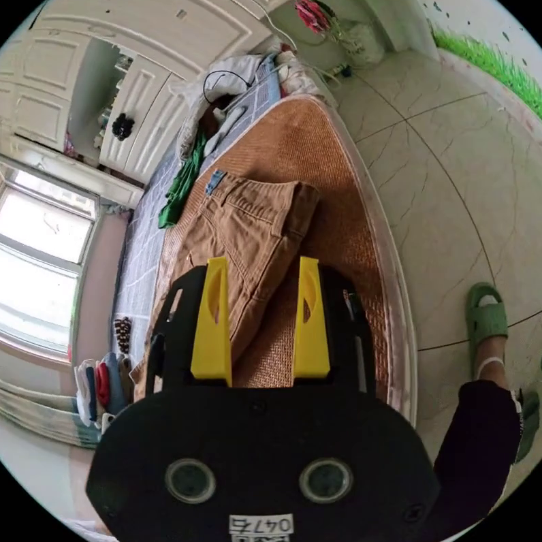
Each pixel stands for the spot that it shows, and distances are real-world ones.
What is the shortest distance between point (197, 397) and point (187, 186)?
68.4 centimetres

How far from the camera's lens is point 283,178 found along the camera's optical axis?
27.2 cm

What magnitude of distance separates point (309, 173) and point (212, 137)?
0.57 metres

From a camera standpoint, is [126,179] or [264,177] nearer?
[264,177]

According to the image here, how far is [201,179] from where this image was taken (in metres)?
0.55

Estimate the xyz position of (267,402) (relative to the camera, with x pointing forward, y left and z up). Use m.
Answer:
(0.048, 0.001, -0.038)

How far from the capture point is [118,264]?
1.72 metres

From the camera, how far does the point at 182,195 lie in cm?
58.2

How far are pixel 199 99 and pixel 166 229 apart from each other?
0.61 m

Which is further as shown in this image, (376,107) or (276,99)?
(376,107)

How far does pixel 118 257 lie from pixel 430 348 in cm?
257.9

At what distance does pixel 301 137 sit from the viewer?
0.27 meters

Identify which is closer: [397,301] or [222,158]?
[397,301]

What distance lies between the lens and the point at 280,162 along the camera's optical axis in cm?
28.6

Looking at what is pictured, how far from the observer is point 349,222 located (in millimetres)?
188

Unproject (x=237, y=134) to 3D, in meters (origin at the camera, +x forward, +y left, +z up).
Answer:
(0.474, 0.098, 0.400)

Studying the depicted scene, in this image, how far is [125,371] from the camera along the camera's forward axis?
2.252ft

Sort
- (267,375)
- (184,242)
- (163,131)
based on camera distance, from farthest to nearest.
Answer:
(163,131) → (184,242) → (267,375)

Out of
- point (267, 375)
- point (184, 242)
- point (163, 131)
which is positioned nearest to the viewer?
point (267, 375)

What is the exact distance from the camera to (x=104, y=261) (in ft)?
5.27

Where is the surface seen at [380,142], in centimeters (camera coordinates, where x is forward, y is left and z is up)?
(71.4, -53.9, 61.8)

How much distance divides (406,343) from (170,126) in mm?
1551

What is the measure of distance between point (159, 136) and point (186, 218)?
1.08m
